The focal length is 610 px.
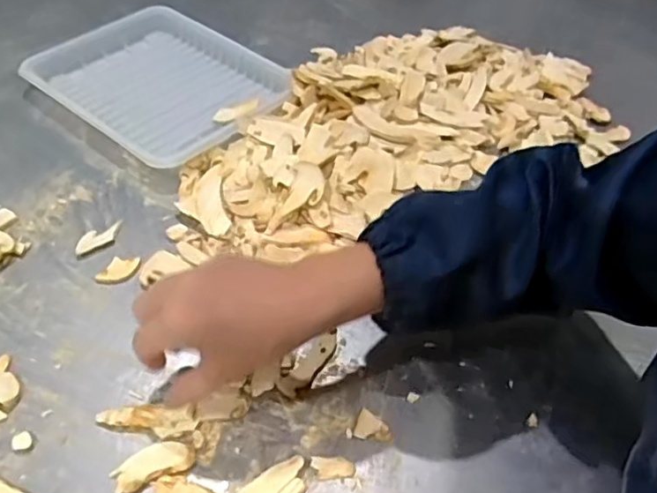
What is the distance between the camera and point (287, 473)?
1.296ft

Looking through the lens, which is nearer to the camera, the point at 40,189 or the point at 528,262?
the point at 528,262

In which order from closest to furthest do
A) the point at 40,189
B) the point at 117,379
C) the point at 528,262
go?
the point at 528,262
the point at 117,379
the point at 40,189

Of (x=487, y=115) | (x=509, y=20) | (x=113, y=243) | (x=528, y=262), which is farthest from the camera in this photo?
(x=509, y=20)

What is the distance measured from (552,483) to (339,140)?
13.32 inches

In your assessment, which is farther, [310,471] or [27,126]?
[27,126]

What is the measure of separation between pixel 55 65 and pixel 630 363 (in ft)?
2.19

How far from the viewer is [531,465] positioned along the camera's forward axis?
40.4cm

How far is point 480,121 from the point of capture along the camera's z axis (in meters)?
0.64

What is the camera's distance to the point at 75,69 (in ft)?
2.34

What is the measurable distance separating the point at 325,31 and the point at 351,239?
16.15 inches

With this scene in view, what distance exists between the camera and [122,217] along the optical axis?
559 millimetres

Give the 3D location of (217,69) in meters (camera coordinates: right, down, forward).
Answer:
(-0.132, -0.212, 0.724)

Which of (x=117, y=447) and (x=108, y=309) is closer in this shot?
(x=117, y=447)

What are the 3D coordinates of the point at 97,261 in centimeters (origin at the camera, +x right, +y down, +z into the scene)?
(-19.4, 1.2, 51.9)

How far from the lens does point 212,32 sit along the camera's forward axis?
2.423 feet

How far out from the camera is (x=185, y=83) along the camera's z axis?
0.71 meters

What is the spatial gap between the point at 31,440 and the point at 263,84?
44.7cm

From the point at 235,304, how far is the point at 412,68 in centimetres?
41.7

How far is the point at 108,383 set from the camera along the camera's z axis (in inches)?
17.57

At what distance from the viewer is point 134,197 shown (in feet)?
1.91

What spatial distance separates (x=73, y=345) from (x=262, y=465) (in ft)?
0.57

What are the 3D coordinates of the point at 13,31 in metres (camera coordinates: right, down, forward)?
(-0.404, -0.277, 0.792)
